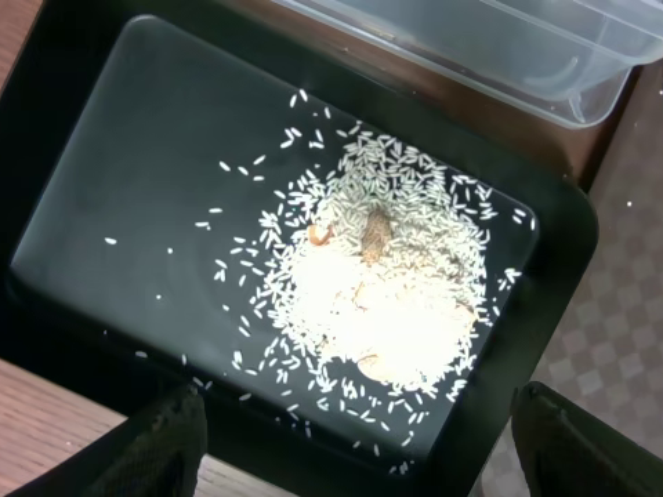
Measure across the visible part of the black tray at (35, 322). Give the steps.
True size: about 17.4 cm
Edge pixels: (199, 375), (346, 69)
Size in the image = sqrt((346 - 199)^2 + (375 - 69)^2) = 339 px
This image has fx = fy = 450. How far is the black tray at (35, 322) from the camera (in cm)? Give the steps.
Depth = focal length * true size / size in the image = 450 * 17.4 / 339 = 23.1 cm
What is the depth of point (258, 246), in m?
0.239
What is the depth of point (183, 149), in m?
0.236
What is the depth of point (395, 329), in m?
0.241
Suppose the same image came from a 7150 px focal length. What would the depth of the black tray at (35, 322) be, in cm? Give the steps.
Depth = focal length * true size / size in the image = 7150 * 17.4 / 339 = 367.0 cm
